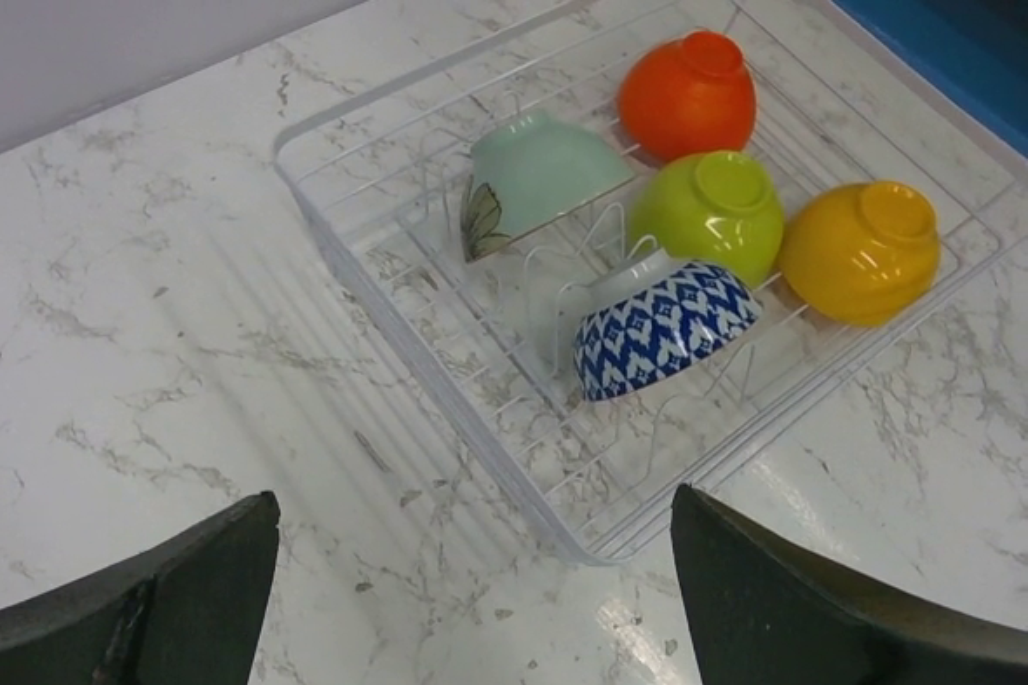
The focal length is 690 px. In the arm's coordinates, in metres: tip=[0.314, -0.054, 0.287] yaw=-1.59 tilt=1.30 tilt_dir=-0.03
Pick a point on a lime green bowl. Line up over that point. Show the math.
Lime green bowl: at (711, 208)
Spot straight below the gripper: (452, 641)
Error right in the picture ≈ 0.163 m
Error up in the picture ≈ 0.263 m
Picture right, in the arm's axes = (cos(yaw), sin(yaw)) = (cos(-1.59), sin(-1.59)) = (-0.019, -1.000)
Picture up, in the arm's axes = (-sin(yaw), cos(yaw)) = (1.000, -0.019)
Move = error right × picture right + error up × picture up = 0.163 × (-0.019, -1.000) + 0.263 × (1.000, -0.019) = (0.260, -0.168) m
Goal = tip + move = (0.314, -0.054) + (0.260, -0.168) = (0.574, -0.222) m
Length of the move = √(0.260² + (-0.168)²) = 0.310 m
Lined up before the move (within 0.02 m)? 0.310 ≥ 0.02, so no
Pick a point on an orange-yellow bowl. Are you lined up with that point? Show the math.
Orange-yellow bowl: at (859, 251)
Spot straight below the gripper: (452, 641)
Error right in the picture ≈ 0.266 m
Error up in the picture ≈ 0.242 m
Picture right, in the arm's axes = (cos(yaw), sin(yaw)) = (cos(-1.59), sin(-1.59)) = (-0.019, -1.000)
Picture up, in the arm's axes = (-sin(yaw), cos(yaw)) = (1.000, -0.019)
Move = error right × picture right + error up × picture up = 0.266 × (-0.019, -1.000) + 0.242 × (1.000, -0.019) = (0.237, -0.271) m
Goal = tip + move = (0.314, -0.054) + (0.237, -0.271) = (0.551, -0.325) m
Length of the move = √(0.237² + (-0.271)²) = 0.360 m
Lined up (within 0.02 m)? 0.360 ≥ 0.02, so no
